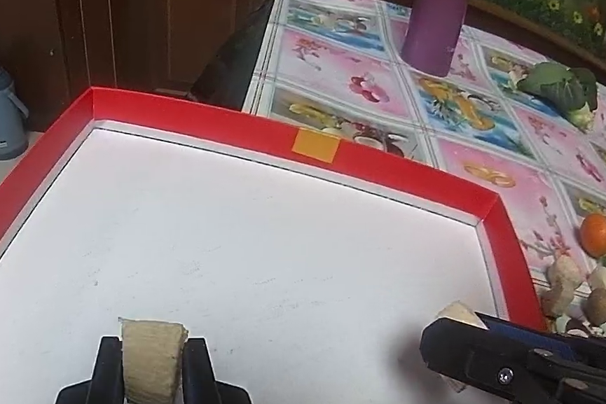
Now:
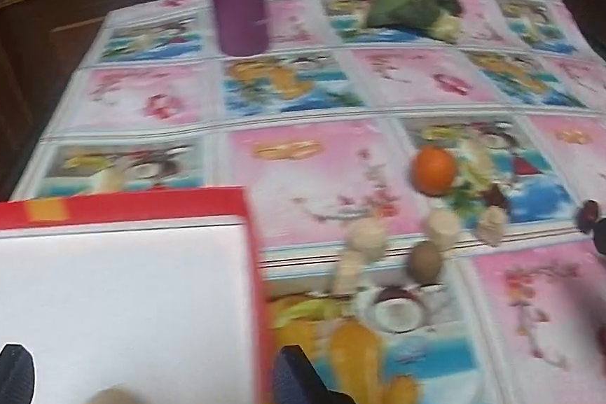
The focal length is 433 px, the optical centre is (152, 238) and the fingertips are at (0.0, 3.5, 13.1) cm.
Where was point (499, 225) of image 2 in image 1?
out of view
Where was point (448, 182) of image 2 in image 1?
out of view
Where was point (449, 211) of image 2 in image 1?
out of view
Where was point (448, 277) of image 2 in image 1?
[605, 324]
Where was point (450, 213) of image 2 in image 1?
out of view
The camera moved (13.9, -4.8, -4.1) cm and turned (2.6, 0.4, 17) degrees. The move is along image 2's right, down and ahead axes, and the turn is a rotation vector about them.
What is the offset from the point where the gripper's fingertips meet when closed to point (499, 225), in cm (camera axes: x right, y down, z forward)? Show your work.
Same point in image 1: out of view, so can't triangulate
Depth by eye: about 19.5 cm
Right of the camera: about 20.5 cm
Down from the camera: about -0.7 cm
Offset = (right, down, depth) - fingertips = (20.5, -0.7, 19.5) - (0.0, 3.5, 13.1) = (20.5, -4.2, 6.4) cm
Between the fingers? no
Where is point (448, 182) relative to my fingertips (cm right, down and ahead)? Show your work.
Same point in image 1: out of view, so can't triangulate
Depth by eye: about 23.1 cm
Right of the camera: about 19.2 cm
Down from the camera: about -3.6 cm
Offset = (right, down, depth) - fingertips = (19.2, -3.6, 23.1) - (0.0, 3.5, 13.1) = (19.2, -7.1, 10.0) cm
Between the fingers? no
